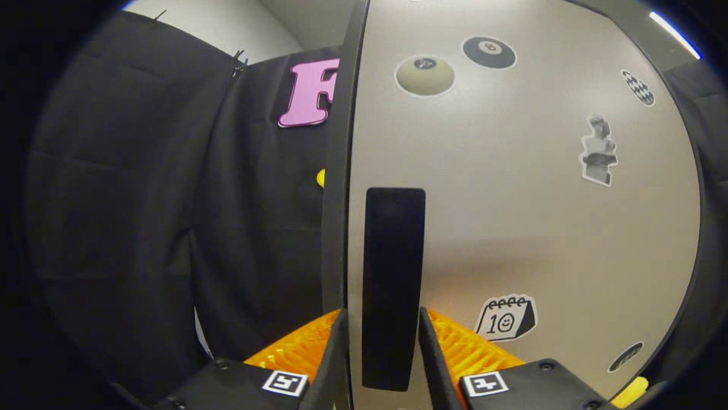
* **point (446, 199) / the sticker-covered cabinet at (520, 220) distance:** 53 mm
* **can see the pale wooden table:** nope
